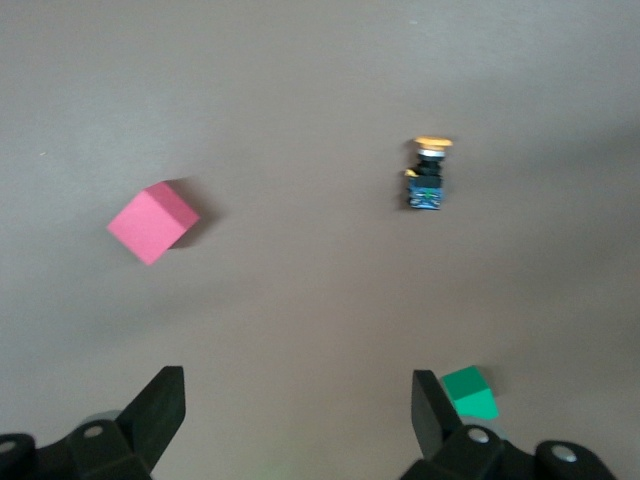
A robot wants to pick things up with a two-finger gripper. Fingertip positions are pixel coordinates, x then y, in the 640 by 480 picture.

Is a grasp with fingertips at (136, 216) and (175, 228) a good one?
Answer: No

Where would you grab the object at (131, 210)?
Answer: [[140, 184], [173, 254]]

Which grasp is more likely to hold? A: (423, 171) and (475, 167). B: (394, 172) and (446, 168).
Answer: B

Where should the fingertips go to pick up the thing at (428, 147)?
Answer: [[396, 170], [444, 173]]

